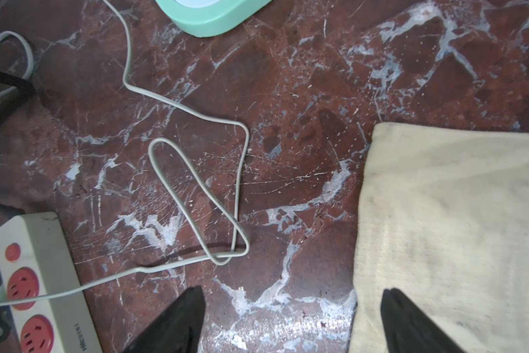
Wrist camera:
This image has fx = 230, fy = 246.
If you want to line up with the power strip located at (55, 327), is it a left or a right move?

left

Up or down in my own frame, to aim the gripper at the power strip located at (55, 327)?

down

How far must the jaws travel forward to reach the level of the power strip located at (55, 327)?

about 61 mm

